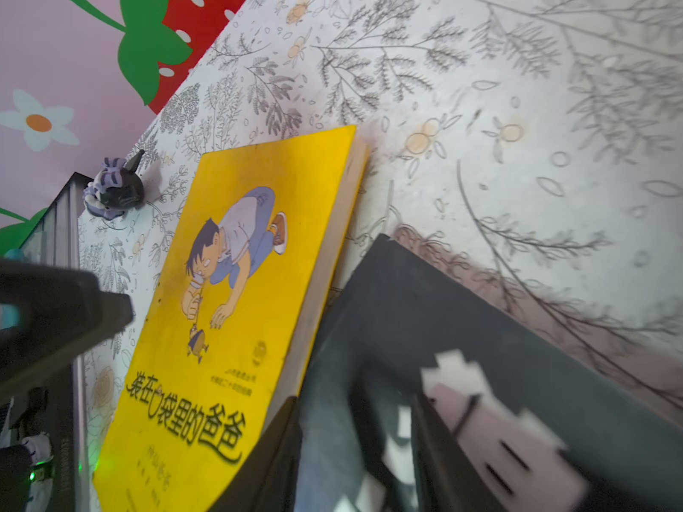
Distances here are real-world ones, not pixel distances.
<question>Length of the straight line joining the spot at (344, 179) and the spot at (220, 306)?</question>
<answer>They're about 9.1 cm apart.</answer>
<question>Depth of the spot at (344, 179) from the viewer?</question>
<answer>Roughly 13.1 cm.</answer>
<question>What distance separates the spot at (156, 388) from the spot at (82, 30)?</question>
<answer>About 33.6 cm, straight-line.</answer>
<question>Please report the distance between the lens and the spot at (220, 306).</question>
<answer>Roughly 15.6 cm.</answer>
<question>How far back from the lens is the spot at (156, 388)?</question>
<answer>Approximately 17.1 cm.</answer>
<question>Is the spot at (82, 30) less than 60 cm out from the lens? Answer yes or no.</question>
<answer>Yes.</answer>
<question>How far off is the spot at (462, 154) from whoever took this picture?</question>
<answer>I'd estimate 13.0 cm.</answer>
